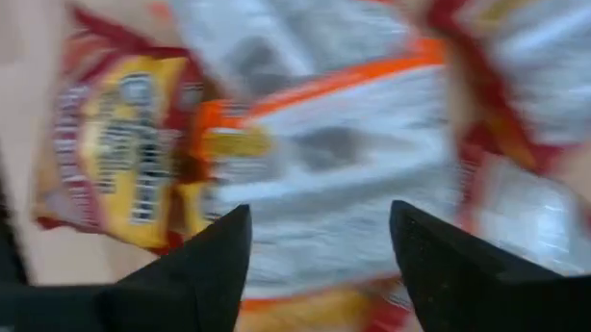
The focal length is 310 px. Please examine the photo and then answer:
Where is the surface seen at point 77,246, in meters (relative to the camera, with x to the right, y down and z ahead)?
(-0.167, 0.062, 0.236)

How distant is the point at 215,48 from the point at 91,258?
0.192 meters

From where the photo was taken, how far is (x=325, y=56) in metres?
0.155

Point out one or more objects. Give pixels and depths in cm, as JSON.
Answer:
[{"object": "orange-edged packet", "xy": [341, 167], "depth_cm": 14.7}]

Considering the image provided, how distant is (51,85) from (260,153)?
18.2 cm

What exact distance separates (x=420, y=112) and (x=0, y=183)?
0.300 metres

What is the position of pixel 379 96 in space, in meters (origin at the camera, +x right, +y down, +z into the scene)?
(0.039, -0.032, 0.144)

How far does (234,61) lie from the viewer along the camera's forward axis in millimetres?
155

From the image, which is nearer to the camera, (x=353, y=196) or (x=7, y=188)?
(x=353, y=196)

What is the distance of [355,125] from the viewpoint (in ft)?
0.472

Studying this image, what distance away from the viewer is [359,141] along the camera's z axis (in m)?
0.145

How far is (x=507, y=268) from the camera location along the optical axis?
63 millimetres

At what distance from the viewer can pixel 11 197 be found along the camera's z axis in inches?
9.30

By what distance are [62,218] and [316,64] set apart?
0.602 ft

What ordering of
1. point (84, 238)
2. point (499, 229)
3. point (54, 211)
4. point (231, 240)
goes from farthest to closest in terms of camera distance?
point (84, 238)
point (54, 211)
point (499, 229)
point (231, 240)

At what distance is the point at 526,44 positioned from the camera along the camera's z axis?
0.160 meters

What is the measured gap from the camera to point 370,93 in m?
0.143

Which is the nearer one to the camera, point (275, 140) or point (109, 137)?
point (275, 140)
